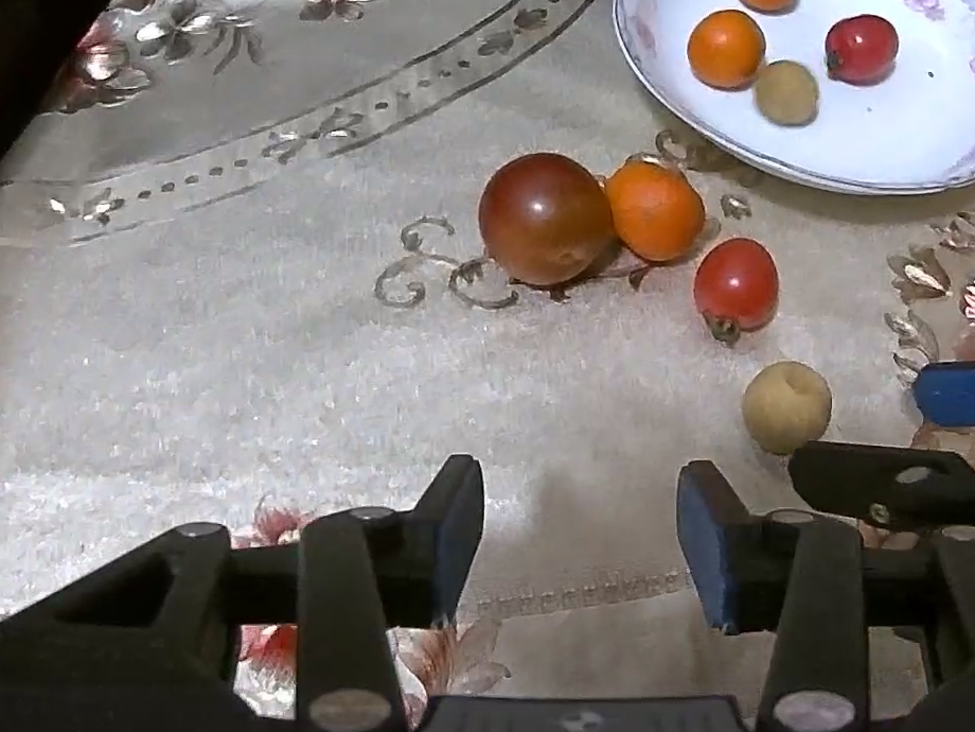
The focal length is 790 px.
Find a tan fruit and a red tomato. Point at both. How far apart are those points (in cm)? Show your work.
Tan fruit: pixel (786, 406), depth ≈ 22.0 cm
Red tomato: pixel (736, 281), depth ≈ 24.4 cm
Difference in the image plane ≈ 3.8 cm
Depth difference = 24.4 - 22.0 = 2.4 cm
Straight-line distance = √(difference in the image plane² + depth difference²) = √(3.8² + 2.4²) = 4.5 cm
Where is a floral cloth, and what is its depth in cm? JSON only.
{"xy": [235, 343], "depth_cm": 24.2}
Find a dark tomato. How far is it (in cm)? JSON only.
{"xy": [545, 218], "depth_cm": 24.2}
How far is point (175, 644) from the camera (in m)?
0.065
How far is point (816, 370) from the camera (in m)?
0.250
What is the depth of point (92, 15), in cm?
33.7
